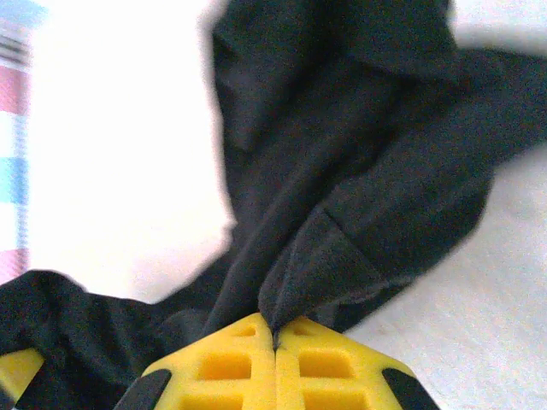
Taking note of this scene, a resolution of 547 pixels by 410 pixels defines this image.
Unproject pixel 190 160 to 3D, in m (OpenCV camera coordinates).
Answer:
(-0.084, -0.049, 0.356)

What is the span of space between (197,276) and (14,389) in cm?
16.1

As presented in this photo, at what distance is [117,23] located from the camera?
43.2cm

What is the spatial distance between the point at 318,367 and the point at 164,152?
0.347 meters

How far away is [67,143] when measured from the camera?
1.664 ft

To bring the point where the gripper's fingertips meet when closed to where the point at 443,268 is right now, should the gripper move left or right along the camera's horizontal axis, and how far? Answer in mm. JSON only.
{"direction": "right", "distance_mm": 113}

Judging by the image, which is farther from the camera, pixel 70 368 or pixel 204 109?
pixel 204 109

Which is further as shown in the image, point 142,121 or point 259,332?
point 142,121

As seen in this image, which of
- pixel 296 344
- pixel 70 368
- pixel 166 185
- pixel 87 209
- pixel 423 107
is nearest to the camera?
pixel 296 344

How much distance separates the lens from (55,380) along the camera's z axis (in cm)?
25.2

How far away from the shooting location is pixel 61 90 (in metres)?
0.516

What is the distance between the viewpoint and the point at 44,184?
0.550 m

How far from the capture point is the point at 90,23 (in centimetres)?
47.0

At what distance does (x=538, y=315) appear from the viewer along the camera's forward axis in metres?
0.193

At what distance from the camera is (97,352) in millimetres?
265

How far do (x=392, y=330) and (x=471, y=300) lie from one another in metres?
0.057

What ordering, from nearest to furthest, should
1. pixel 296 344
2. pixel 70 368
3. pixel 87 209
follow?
pixel 296 344 < pixel 70 368 < pixel 87 209

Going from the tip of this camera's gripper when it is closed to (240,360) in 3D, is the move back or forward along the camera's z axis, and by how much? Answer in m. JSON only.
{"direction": "back", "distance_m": 0.022}

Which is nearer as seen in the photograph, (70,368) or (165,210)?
(70,368)

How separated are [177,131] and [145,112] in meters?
0.064

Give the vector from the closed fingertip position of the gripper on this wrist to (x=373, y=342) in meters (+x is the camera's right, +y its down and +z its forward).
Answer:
(0.075, 0.066, 0.153)

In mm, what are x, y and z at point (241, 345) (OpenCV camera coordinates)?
(-6, 30, 72)

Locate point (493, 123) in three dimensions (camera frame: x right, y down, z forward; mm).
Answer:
(117, -43, 173)

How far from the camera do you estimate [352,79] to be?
0.685 ft

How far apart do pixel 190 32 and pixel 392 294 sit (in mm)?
325

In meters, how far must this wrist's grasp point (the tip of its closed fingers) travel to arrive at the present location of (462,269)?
0.173

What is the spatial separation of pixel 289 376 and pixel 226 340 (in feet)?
0.063
